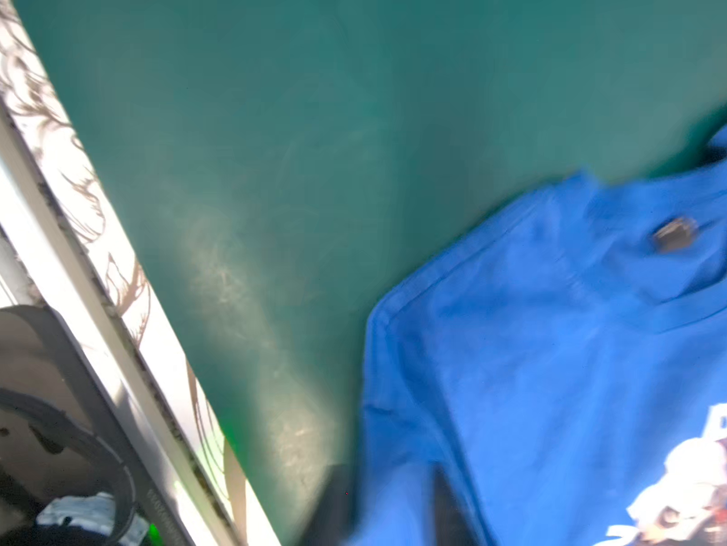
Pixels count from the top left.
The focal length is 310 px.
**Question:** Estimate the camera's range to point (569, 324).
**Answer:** Roughly 14.3 cm.

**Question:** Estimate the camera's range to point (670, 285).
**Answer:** Roughly 14.7 cm.

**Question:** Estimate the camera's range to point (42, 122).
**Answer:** Roughly 11.7 cm.

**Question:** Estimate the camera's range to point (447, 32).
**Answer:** Roughly 13.0 cm.

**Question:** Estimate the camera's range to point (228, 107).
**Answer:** Roughly 12.3 cm.

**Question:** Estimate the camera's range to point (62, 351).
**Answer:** Roughly 12.5 cm.

